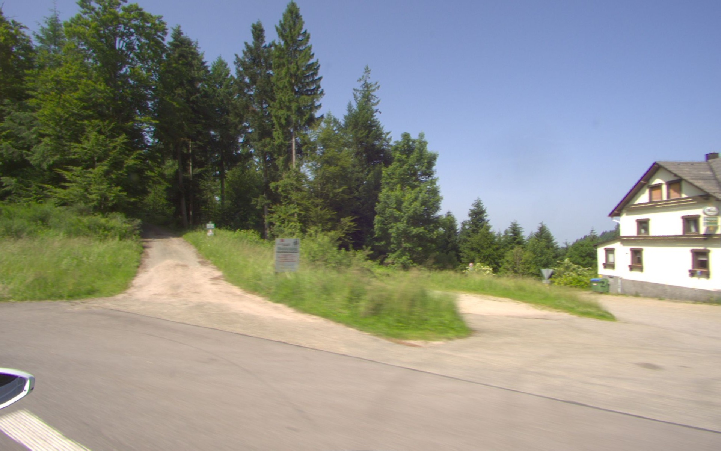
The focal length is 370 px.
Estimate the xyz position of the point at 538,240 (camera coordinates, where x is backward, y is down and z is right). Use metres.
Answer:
(-66.67, 1.36, 32.08)

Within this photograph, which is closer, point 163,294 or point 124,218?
point 163,294

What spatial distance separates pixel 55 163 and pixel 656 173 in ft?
171

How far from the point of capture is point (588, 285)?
41.1m

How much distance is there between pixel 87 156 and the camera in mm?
29800

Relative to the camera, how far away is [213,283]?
42.3 feet

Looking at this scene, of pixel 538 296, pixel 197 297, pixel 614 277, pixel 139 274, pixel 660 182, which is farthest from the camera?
pixel 614 277

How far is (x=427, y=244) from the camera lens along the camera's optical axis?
33.5 meters

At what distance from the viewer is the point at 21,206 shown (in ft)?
87.7

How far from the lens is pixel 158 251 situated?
77.6ft

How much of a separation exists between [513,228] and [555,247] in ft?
31.7

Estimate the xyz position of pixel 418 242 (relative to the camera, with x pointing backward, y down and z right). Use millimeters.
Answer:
(-33886, 902, 5283)

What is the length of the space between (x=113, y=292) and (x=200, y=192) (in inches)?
1570

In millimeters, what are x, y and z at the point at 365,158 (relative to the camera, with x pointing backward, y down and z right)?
(-56953, -11056, 754)

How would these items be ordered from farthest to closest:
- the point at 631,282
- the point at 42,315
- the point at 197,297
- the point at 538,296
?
the point at 631,282
the point at 538,296
the point at 197,297
the point at 42,315

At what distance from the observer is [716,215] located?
24827 mm

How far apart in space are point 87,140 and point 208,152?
2586 cm

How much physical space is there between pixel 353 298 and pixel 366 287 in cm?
40

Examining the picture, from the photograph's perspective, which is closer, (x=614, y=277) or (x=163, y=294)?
(x=163, y=294)

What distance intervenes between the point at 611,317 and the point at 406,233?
17458 millimetres

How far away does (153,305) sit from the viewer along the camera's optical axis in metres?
9.06

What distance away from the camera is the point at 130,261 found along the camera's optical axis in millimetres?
17222

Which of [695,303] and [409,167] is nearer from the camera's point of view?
[695,303]
